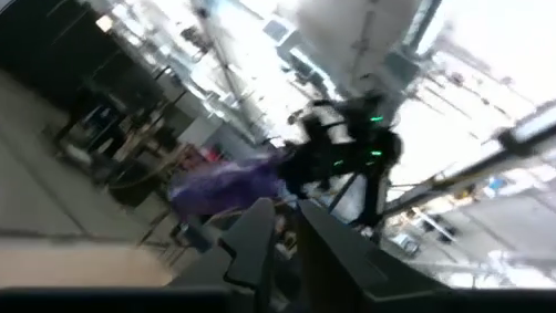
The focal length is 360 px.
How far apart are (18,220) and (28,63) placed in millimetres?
2113

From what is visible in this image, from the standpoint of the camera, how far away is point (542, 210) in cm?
243.2

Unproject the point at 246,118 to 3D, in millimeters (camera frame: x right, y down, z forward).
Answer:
(-325, -384, 3639)

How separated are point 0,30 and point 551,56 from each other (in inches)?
165.82

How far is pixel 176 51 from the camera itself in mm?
3698

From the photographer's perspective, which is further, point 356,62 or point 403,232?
point 403,232

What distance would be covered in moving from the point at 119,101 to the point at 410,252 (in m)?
3.148

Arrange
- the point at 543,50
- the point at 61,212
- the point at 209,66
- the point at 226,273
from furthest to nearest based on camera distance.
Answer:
the point at 209,66, the point at 61,212, the point at 543,50, the point at 226,273

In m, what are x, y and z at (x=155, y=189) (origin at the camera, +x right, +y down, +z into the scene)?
(-1.111, 0.301, 3.188)

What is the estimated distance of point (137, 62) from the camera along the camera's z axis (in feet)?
11.889

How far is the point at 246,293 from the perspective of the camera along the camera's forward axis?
0.122 ft

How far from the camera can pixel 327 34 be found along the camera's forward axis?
8.881 ft

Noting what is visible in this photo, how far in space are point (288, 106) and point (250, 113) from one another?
38.5 cm

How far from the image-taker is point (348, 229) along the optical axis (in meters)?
0.084

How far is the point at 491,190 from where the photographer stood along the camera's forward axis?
8.523 ft

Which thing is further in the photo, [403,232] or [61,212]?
[403,232]

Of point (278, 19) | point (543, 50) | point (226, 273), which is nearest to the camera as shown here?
point (226, 273)

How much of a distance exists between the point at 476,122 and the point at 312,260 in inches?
98.69

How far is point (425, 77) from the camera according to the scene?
228.2cm

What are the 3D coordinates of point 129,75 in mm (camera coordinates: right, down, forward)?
(-1522, -826, 3549)

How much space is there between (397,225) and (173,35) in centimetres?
294.6

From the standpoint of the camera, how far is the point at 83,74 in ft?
11.528
